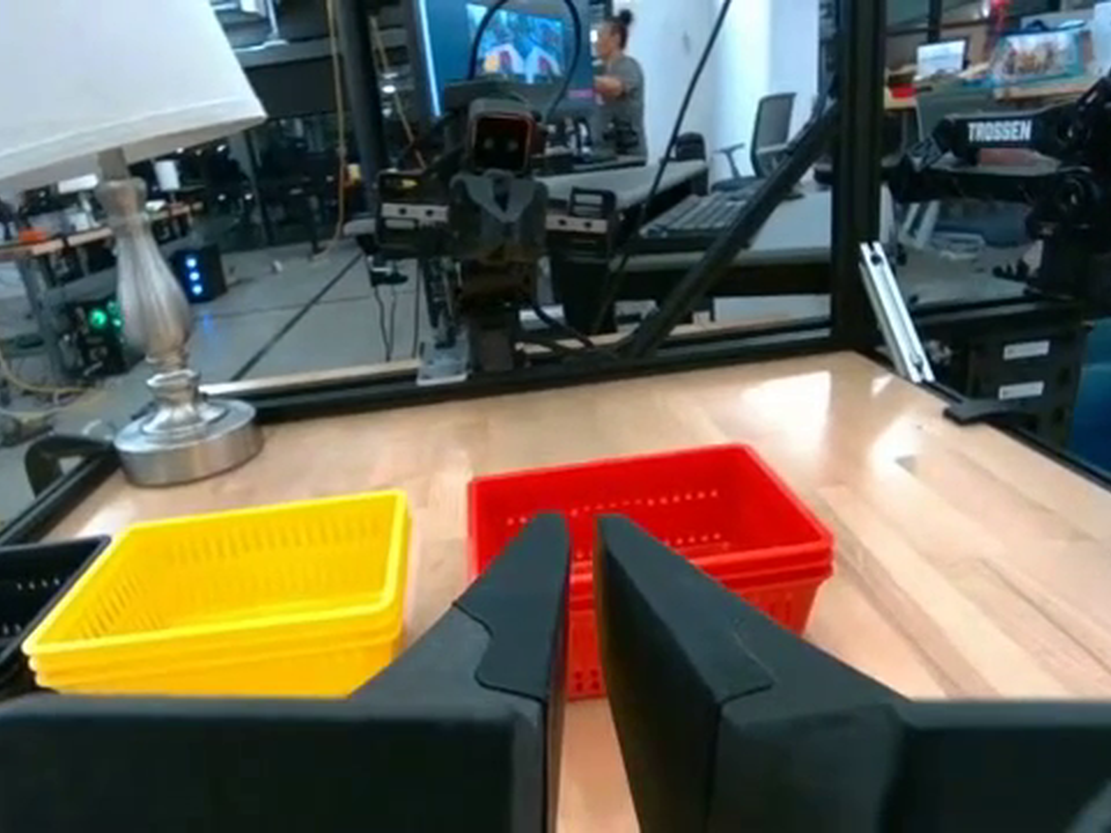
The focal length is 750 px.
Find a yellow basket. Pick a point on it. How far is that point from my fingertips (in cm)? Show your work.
Where the fingertips would meet: at (575, 553), depth ≈ 11.0 cm
Yellow basket: at (230, 602), depth ≈ 40.8 cm
Ahead = object depth − fingertip depth = 40.8 − 11.0 = 29.8 cm
Right of the fingertips ≈ -16.1 cm
Down from the fingertips ≈ 7.9 cm
Straight-line distance = √(ahead² + right² + down²) = √(29.8² + (-16.1)² + 7.9²) = 34.8 cm
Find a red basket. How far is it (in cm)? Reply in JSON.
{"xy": [702, 496], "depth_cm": 40.4}
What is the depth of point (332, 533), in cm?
40.2
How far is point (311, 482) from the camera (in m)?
0.603
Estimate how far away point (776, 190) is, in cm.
71.4
